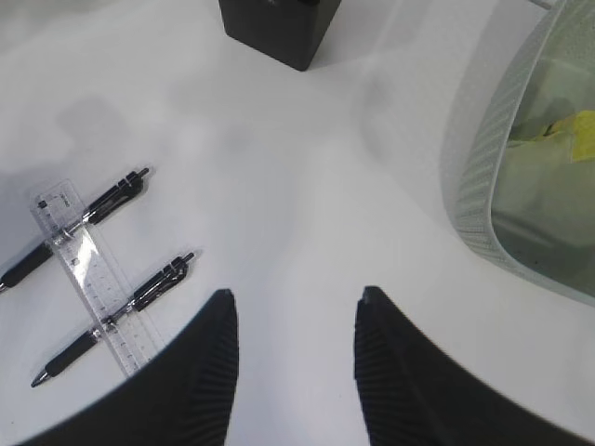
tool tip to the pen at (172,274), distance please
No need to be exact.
Roughly 9 in
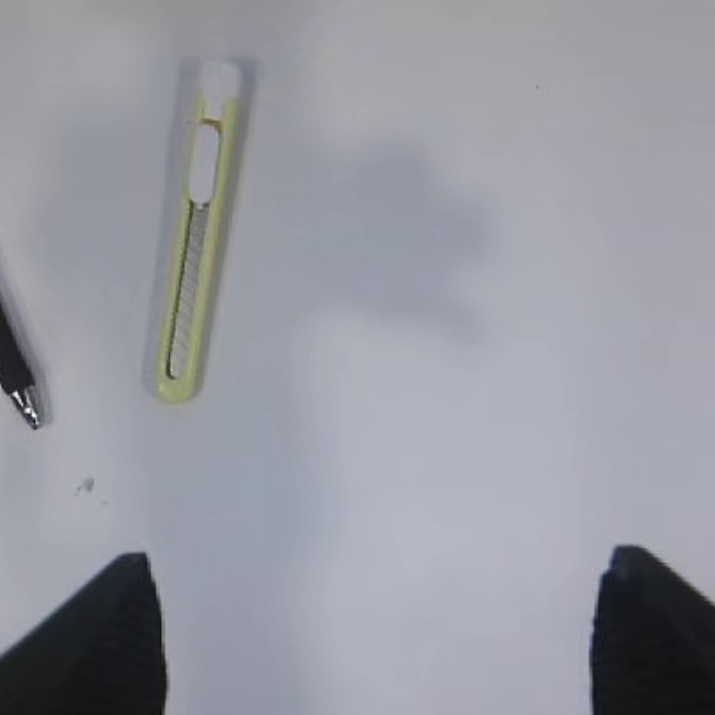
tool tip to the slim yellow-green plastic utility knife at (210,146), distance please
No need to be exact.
Roughly 9 in
